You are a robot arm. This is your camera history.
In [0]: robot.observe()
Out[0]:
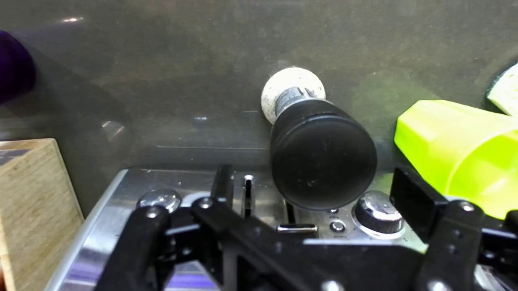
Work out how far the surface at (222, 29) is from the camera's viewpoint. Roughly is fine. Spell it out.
eleven inches

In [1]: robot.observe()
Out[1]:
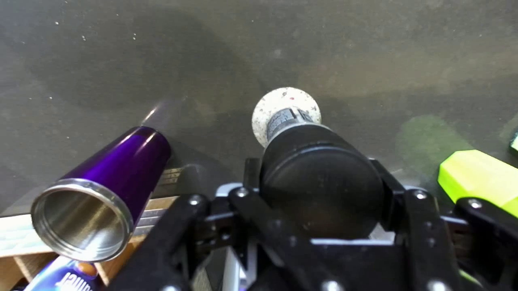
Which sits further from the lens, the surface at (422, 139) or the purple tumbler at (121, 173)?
the surface at (422, 139)

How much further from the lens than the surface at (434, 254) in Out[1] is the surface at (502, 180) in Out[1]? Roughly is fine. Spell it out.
nine inches

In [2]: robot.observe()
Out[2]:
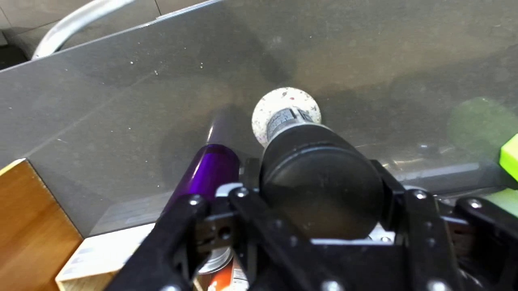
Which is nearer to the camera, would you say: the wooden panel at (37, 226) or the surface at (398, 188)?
the surface at (398, 188)

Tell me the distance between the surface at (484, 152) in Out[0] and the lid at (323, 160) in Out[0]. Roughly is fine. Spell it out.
eight inches

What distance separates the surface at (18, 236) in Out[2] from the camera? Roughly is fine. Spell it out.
sixteen inches

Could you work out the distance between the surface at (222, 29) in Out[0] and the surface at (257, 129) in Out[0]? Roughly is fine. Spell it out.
four inches

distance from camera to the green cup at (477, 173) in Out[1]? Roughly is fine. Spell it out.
thirteen inches

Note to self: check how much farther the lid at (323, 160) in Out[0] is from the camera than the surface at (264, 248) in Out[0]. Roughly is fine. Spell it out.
three inches

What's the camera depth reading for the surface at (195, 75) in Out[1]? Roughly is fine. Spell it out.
fourteen inches

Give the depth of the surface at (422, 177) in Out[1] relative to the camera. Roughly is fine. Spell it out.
sixteen inches

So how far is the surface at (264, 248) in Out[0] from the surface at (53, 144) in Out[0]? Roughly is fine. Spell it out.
twelve inches

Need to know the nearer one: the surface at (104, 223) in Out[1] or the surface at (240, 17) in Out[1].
the surface at (104, 223) in Out[1]

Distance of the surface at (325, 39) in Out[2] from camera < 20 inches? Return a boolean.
true

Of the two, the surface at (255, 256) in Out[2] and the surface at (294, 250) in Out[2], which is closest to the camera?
the surface at (294, 250) in Out[2]

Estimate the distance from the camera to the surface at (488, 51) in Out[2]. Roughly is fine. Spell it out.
fourteen inches

